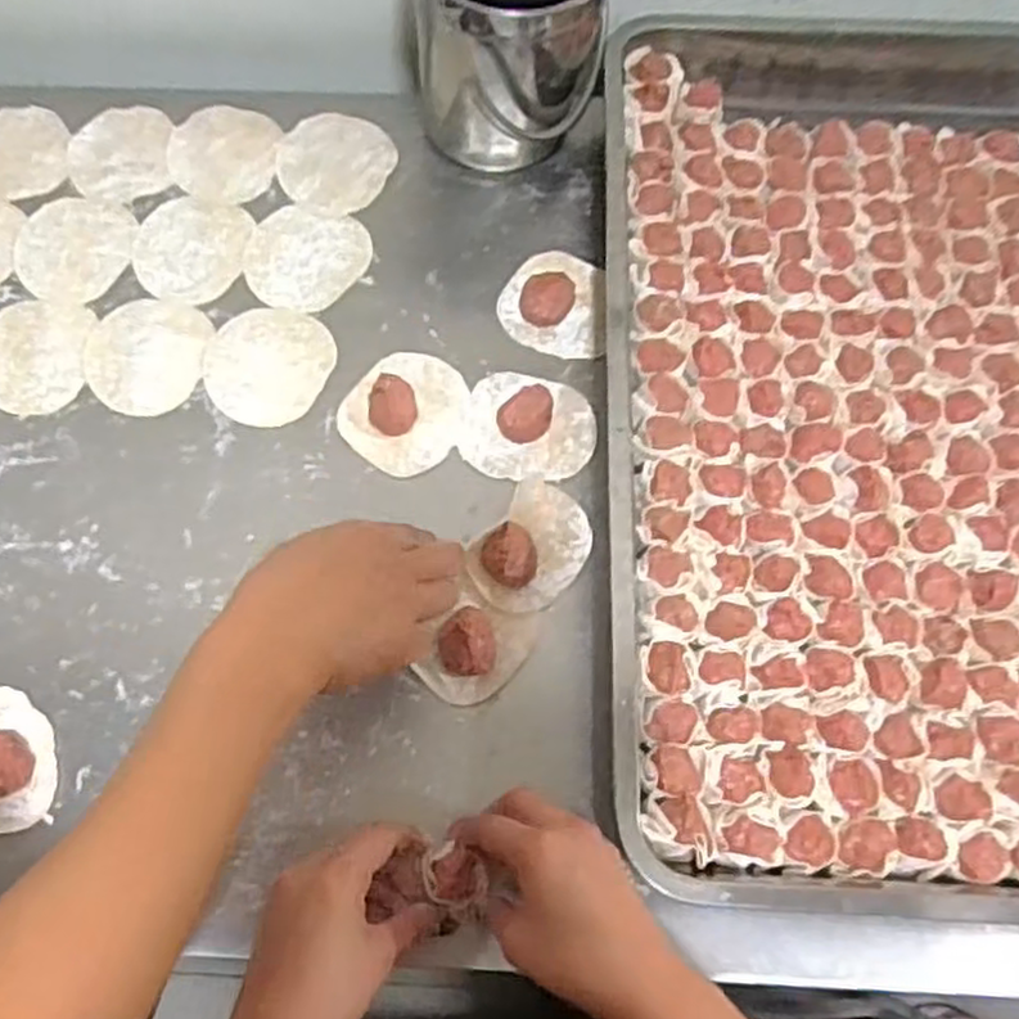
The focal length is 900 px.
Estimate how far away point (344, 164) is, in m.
0.645
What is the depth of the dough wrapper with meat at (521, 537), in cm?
54.3
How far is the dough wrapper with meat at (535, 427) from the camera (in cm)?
57.0
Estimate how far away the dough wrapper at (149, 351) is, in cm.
59.7
